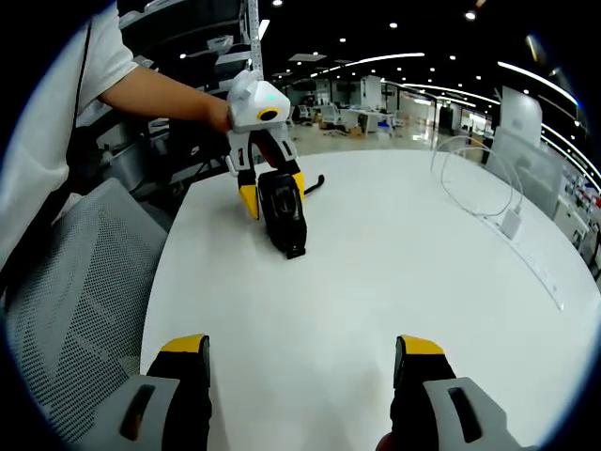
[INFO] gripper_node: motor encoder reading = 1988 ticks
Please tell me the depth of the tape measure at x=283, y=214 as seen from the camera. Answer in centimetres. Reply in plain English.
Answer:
The tape measure at x=283, y=214 sits 22.2 centimeters from the camera.
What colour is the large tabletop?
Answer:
White
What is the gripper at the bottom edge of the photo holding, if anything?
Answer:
It isn't holding anything; its jaws are open and empty.
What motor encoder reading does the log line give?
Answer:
The log line gives a motor encoder reading of 1988 ticks.
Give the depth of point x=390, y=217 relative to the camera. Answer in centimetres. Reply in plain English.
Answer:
The camera is separated from point x=390, y=217 by 29.2 centimeters.
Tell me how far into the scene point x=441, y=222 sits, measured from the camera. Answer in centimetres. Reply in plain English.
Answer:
From the lens, point x=441, y=222 is about 27.7 centimeters away.
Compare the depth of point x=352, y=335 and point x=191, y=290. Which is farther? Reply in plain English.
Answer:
Of the pair point x=352, y=335 and point x=191, y=290, the one farther out is point x=191, y=290.
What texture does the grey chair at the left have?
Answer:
A mesh with small holes
